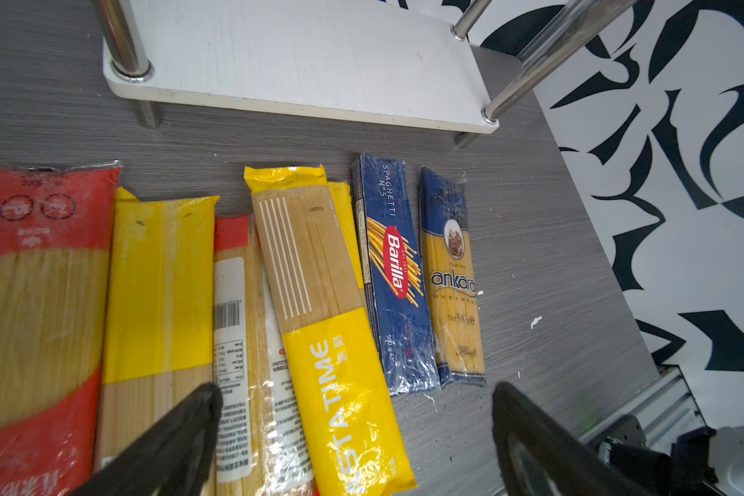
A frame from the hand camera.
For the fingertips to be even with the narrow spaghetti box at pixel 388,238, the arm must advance 24.2 centimetres.
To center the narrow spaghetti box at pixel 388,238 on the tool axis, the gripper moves 5.0 centimetres right and 5.9 centimetres down.
